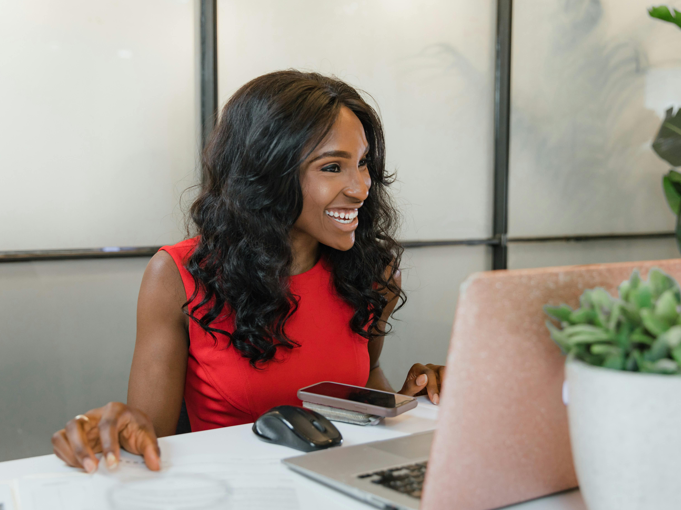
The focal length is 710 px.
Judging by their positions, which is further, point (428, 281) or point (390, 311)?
point (428, 281)

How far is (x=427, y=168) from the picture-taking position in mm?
2897

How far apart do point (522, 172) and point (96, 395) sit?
1.98 metres

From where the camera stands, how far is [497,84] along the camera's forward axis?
120 inches

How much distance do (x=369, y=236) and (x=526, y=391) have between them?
1.05 m

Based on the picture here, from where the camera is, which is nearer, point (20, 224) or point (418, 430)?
point (418, 430)

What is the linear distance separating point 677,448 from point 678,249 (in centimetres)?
333

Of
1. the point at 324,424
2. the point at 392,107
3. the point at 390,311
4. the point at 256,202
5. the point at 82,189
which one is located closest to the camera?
the point at 324,424

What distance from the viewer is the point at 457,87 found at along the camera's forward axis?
2947 millimetres

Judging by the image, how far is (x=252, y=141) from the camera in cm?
153

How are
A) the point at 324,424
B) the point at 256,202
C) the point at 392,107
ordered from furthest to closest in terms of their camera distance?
the point at 392,107 > the point at 256,202 > the point at 324,424

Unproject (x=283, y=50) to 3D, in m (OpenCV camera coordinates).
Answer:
(-0.20, -0.73, 2.52)

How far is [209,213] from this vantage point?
160cm

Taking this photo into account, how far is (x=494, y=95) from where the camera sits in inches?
120

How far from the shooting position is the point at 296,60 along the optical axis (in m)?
2.55

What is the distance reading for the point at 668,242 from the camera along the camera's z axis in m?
3.60

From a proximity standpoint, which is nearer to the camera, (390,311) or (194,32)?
(390,311)

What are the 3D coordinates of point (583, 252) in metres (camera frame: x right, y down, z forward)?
(1.14, -0.01, 3.32)

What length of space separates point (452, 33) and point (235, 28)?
97 cm

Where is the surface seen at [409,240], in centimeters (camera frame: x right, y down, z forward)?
(28, -6, 286)

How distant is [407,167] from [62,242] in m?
1.35

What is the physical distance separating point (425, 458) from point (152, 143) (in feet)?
5.50

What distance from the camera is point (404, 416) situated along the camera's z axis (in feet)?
3.94
